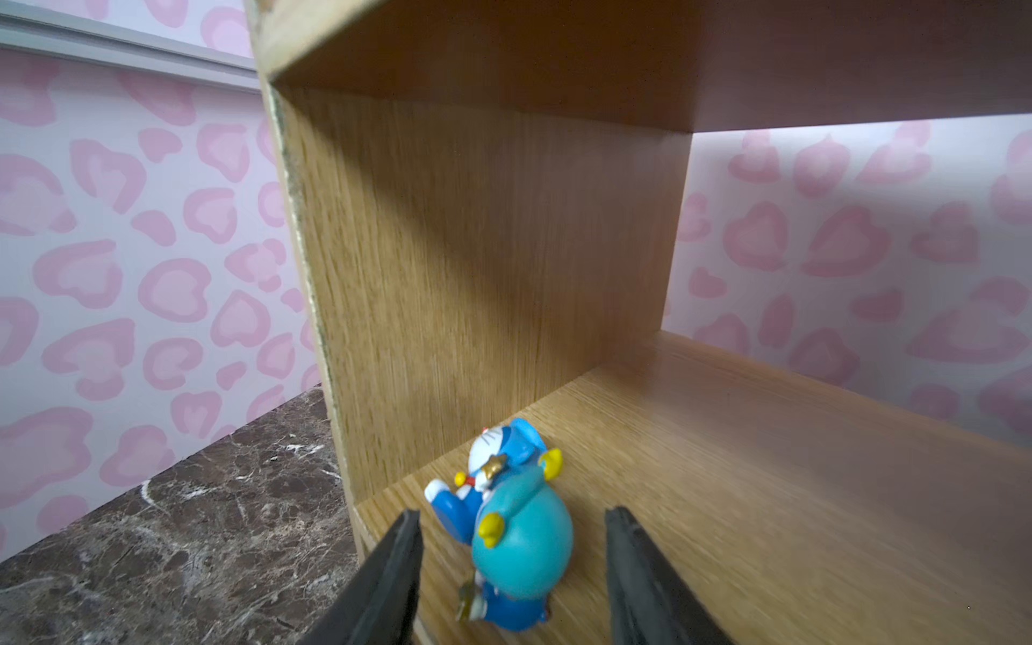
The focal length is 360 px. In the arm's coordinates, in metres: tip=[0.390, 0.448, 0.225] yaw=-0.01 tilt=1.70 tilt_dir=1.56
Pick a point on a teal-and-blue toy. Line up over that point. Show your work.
Teal-and-blue toy: pixel (522, 547)
Going straight down, the gripper lands at: (515, 552)
Error right in the picture ≈ 0.002 m
Error up in the picture ≈ 0.001 m
Picture right, in the arm's axes = (cos(yaw), sin(yaw)) = (cos(-0.01), sin(-0.01)) = (1.000, -0.010)
Picture up, in the arm's axes = (-sin(yaw), cos(yaw)) = (0.010, 1.000)
Move = error right × picture right + error up × picture up = 0.002 × (1.000, -0.010) + 0.001 × (0.010, 1.000) = (0.002, 0.001) m
Goal = tip + move = (0.390, 0.448) + (0.002, 0.001) = (0.392, 0.449) m
Distance to move = √(0.002² + 0.001²) = 0.002 m
Lined up before the move (within 0.02 m)? 0.002 < 0.02, so yes
